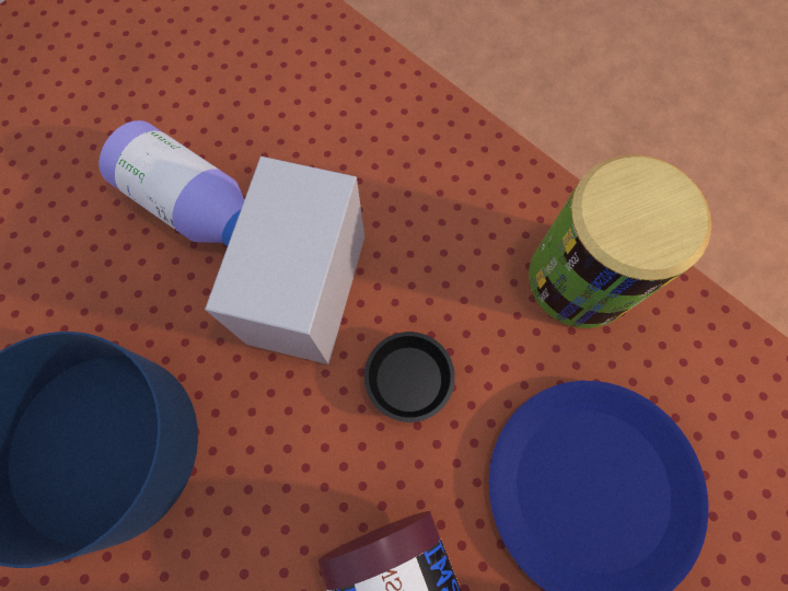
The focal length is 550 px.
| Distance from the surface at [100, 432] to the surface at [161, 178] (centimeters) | 17.3 centimeters |
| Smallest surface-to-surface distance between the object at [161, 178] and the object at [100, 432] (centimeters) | 8.4 centimeters |
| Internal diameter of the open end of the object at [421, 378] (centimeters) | 5.3 centimeters |
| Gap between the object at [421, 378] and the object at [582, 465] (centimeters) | 3.9 centimeters |
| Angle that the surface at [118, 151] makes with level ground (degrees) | 18° |
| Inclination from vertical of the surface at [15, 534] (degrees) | 1° |
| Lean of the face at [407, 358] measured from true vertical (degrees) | 90° |
